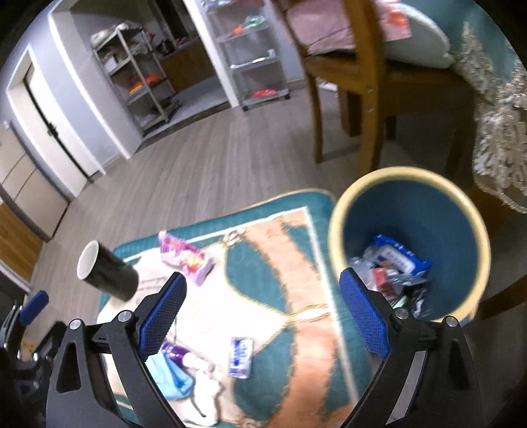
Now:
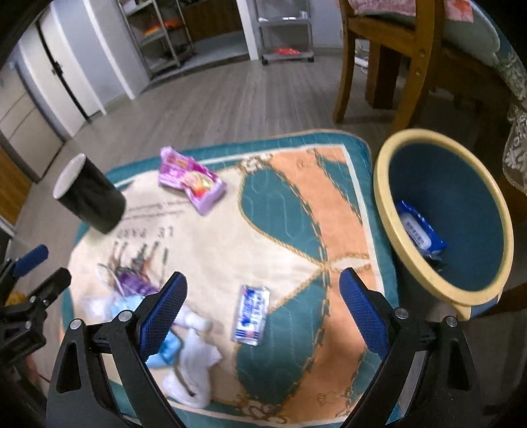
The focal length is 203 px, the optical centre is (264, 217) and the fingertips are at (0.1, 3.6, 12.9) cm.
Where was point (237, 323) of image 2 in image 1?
[230, 364]
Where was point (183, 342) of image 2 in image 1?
[195, 380]
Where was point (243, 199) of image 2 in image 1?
[227, 269]
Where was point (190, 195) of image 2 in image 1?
[187, 270]
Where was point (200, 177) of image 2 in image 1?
[192, 255]
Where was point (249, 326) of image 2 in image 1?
[239, 366]
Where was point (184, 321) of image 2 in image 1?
[194, 365]
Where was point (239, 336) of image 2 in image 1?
[233, 373]
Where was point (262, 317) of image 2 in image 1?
[247, 358]
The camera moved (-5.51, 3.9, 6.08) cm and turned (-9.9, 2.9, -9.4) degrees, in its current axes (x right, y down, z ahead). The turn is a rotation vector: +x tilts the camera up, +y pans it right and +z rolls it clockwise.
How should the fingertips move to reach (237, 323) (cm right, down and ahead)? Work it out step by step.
Match in image 1: (230, 364)
Lens distortion: too large to triangulate
Depth: about 17.1 cm
Right of the camera: about -2.5 cm
Down from the camera: about 10.0 cm
From the fingertips = (right, down, depth) - fingertips = (-2.5, 10.0, 17.1) - (0.1, 3.6, 12.9) = (-2.6, 6.4, 4.2) cm
Between the fingers? no
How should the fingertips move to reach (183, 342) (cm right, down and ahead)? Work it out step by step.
Match in image 1: (195, 380)
Lens distortion: too large to triangulate
Depth: about 16.9 cm
Right of the camera: about -8.4 cm
Down from the camera: about 13.0 cm
From the fingertips = (right, down, depth) - fingertips = (-8.4, 13.0, 16.9) - (0.1, 3.6, 12.9) = (-8.5, 9.4, 4.0) cm
Between the fingers? no
